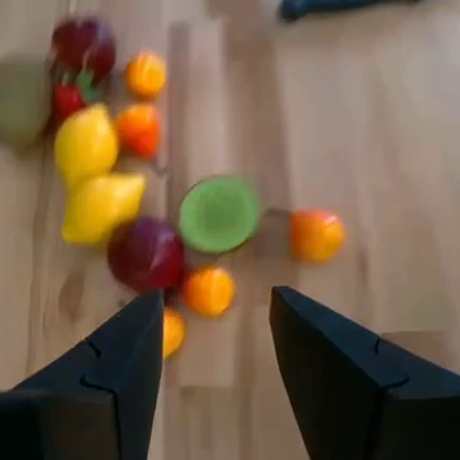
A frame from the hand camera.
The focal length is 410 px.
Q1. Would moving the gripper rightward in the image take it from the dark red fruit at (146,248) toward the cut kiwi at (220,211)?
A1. yes

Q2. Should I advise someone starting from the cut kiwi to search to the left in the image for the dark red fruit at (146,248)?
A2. yes

